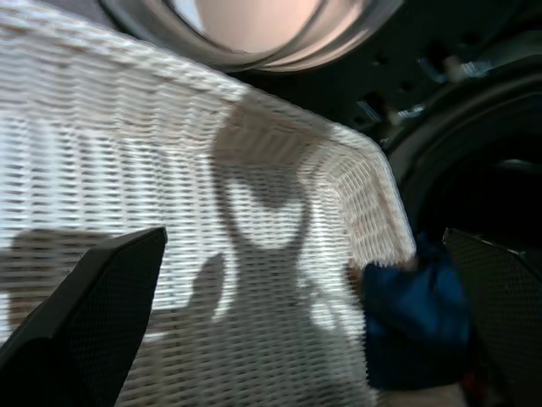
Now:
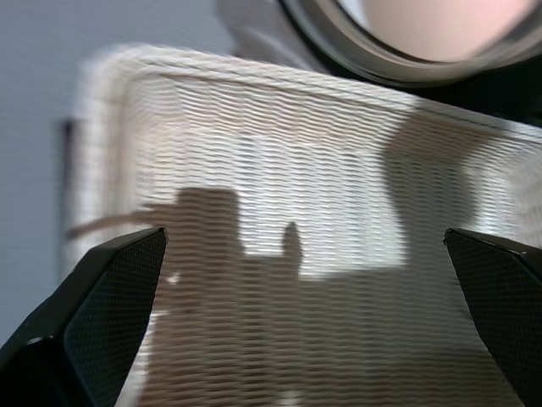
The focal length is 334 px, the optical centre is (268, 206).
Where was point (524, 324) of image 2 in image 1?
on the gripper
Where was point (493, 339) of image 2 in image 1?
on the gripper
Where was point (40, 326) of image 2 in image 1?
on the gripper
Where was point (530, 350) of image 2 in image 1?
on the gripper
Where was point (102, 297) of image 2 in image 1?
on the gripper
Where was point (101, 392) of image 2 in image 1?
on the gripper
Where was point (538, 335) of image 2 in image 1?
on the gripper
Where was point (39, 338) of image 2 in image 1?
on the gripper
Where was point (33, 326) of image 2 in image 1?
on the gripper
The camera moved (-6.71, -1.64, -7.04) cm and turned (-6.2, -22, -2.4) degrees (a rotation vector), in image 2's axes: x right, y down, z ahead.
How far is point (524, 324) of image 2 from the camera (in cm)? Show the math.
Same point in image 1: it moves with the camera, so can't triangulate
Depth ≈ 7.6 cm
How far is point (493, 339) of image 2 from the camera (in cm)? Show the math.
Same point in image 1: it moves with the camera, so can't triangulate
Depth ≈ 8.7 cm
